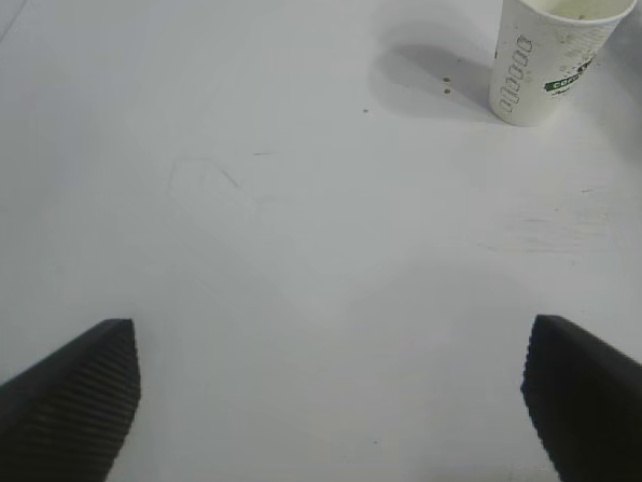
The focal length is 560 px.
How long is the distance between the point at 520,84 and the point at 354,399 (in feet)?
0.817

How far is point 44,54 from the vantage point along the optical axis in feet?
1.691

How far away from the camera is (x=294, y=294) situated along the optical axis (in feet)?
1.214

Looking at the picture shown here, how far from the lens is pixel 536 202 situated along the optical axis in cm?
39.7

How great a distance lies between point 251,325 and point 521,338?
17.1 centimetres

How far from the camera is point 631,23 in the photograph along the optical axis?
490 mm

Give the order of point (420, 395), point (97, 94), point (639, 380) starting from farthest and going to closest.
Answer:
point (97, 94), point (420, 395), point (639, 380)

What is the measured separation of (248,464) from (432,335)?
0.434 ft

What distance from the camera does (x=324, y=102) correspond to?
1.511 ft

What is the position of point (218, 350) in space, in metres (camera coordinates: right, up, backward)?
(-0.064, -0.069, -0.354)

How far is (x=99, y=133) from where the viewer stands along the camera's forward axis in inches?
18.06

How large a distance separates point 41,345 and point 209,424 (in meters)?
0.126

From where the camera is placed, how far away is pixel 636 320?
348mm

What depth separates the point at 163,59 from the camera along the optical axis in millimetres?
501

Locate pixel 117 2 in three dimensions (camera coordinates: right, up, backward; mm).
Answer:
(-199, 234, -549)

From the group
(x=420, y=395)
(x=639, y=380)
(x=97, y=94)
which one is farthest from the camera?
(x=97, y=94)

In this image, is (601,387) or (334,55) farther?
(334,55)

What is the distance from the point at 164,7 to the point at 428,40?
0.256 meters

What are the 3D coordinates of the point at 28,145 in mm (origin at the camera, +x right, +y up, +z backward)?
(-236, 78, -458)

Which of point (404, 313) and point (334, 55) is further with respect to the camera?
point (334, 55)

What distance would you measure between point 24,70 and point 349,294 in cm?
36.7

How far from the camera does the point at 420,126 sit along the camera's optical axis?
1.445 feet

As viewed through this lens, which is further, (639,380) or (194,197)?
(194,197)
